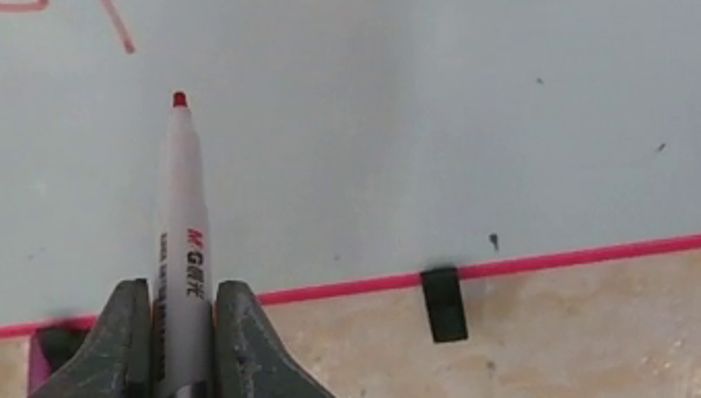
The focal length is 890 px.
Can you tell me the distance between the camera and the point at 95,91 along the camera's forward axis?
28.4 cm

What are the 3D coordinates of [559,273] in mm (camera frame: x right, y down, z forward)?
(76, 28, 350)

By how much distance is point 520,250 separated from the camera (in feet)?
1.08

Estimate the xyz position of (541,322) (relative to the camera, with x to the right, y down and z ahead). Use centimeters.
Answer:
(6.9, 4.6, 34.8)

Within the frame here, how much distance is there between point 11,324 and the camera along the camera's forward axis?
35.2cm

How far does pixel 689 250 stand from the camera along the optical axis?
344 mm

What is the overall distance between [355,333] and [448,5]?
0.14m

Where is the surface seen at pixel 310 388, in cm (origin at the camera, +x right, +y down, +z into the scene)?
(-0.5, 2.0, 9.5)

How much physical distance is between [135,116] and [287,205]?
0.205 ft

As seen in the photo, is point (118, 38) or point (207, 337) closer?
point (207, 337)

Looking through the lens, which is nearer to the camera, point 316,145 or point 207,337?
point 207,337

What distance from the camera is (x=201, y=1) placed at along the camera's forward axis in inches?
10.42

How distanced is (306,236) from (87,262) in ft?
0.28

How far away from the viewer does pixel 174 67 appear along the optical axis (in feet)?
0.92

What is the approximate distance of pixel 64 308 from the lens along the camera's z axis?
1.134 ft

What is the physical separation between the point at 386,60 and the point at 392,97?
0.01 m

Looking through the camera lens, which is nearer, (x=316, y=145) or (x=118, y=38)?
(x=118, y=38)

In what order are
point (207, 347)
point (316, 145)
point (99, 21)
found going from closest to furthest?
point (207, 347) < point (99, 21) < point (316, 145)

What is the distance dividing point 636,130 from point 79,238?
0.642ft

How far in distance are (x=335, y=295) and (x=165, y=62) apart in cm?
12.7

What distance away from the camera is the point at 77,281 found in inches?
13.25

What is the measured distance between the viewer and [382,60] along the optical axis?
0.28 metres

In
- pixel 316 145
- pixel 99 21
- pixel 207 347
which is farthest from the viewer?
pixel 316 145
